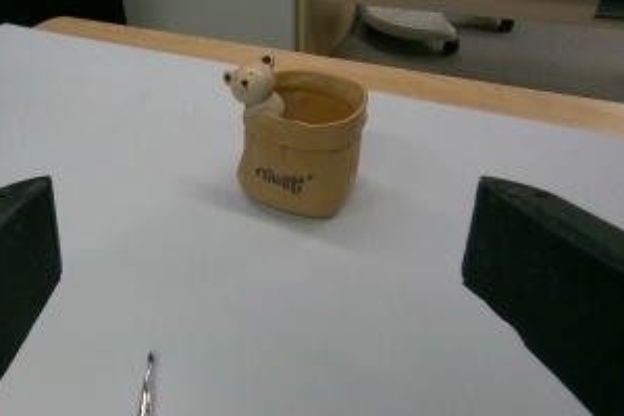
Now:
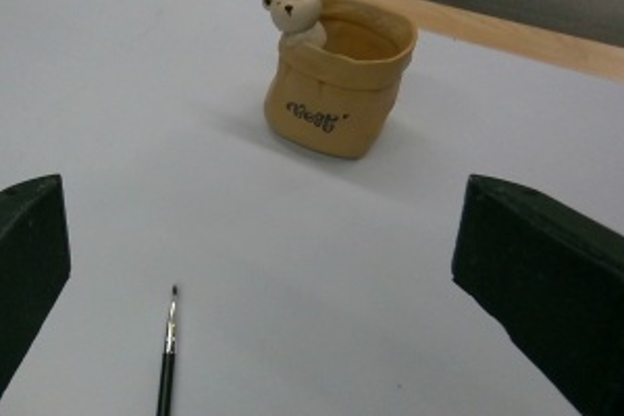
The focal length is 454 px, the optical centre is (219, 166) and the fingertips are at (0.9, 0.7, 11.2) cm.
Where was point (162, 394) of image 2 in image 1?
out of view
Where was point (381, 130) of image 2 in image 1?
[351, 188]
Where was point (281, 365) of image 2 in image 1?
out of view
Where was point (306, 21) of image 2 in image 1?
[263, 93]
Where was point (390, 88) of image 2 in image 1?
[348, 147]
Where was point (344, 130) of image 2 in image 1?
[311, 190]
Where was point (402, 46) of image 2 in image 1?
[355, 109]
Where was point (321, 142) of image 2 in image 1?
[292, 204]
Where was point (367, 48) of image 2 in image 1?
[327, 113]
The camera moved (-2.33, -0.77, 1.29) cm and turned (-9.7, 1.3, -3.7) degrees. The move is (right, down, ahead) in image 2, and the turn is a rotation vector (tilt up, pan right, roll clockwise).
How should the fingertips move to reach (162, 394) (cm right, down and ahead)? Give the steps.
Match in image 1: out of view, so can't triangulate
Depth by eye ≈ 19.9 cm
Right of the camera = (x - centre x) * depth / focal length = (162 - 219) * 19.9 / 454 = -2.5 cm
Down from the camera = (y - centre y) * depth / focal length = (394 - 166) * 19.9 / 454 = 10.0 cm
From the fingertips = (right, down, depth) - fingertips = (-2.5, 10.0, 19.9) - (0.9, 0.7, 11.2) = (-3.4, 9.3, 8.7) cm
Between the fingers? no
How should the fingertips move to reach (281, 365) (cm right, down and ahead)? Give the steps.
Match in image 1: out of view, so can't triangulate
Depth by eye ≈ 20.8 cm
Right of the camera = (x - centre x) * depth / focal length = (281 - 219) * 20.8 / 454 = 2.8 cm
Down from the camera = (y - centre y) * depth / focal length = (365 - 166) * 20.8 / 454 = 9.1 cm
From the fingertips = (right, down, depth) - fingertips = (2.8, 9.1, 20.8) - (0.9, 0.7, 11.2) = (1.9, 8.4, 9.6) cm
Between the fingers? no
